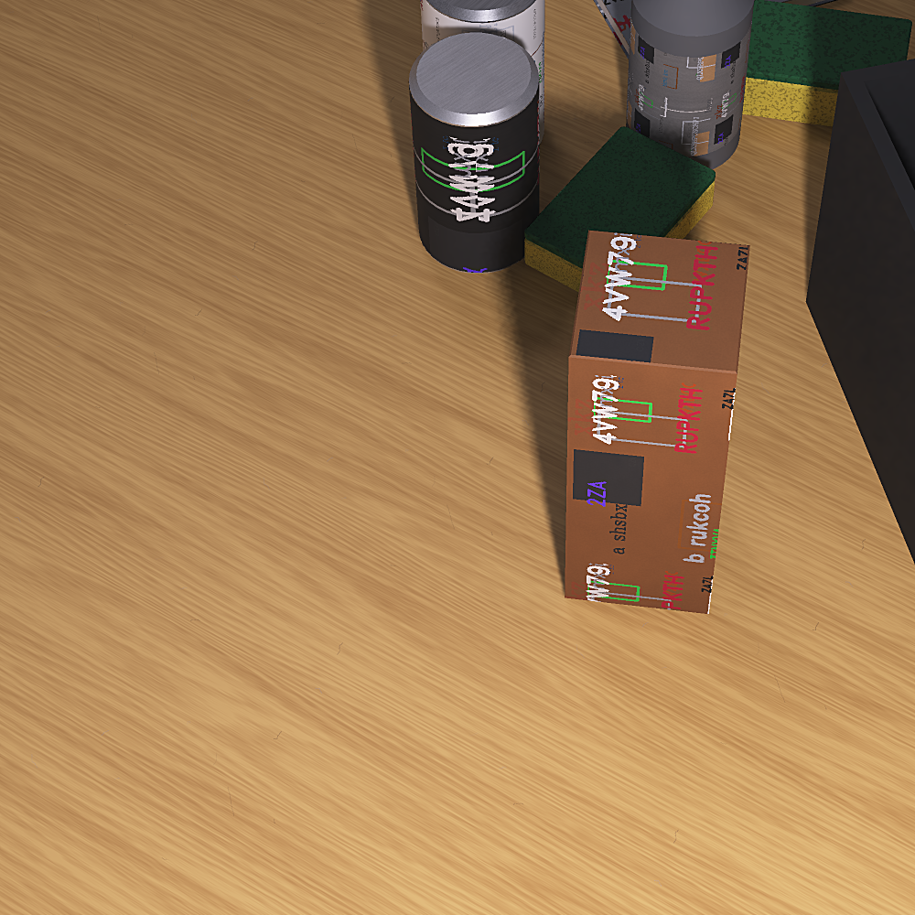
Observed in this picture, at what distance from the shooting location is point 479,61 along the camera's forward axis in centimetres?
112.0

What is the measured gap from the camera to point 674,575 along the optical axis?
1045 mm

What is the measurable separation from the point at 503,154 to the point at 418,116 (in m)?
0.047

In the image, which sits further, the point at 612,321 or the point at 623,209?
the point at 623,209

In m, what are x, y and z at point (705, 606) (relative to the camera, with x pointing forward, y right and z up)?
(1.063, 0.119, -0.072)

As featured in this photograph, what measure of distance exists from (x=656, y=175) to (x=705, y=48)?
0.252ft

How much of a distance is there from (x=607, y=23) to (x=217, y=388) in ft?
1.120

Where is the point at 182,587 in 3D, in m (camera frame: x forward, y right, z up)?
(1.087, -0.135, -0.064)

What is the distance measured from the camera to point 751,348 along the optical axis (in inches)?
45.78

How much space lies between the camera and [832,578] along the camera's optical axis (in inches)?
42.48

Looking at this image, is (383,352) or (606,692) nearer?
(606,692)

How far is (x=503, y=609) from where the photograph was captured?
1.074m

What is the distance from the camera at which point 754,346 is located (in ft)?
3.817

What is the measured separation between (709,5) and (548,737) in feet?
1.284

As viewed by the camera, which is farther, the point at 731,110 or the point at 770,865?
the point at 731,110

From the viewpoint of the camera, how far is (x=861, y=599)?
3.515 feet

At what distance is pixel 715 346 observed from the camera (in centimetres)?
92.1

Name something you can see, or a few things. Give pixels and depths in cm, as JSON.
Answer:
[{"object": "box", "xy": [651, 417], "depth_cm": 94.6}, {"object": "sponge", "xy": [618, 201], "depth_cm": 118.8}]
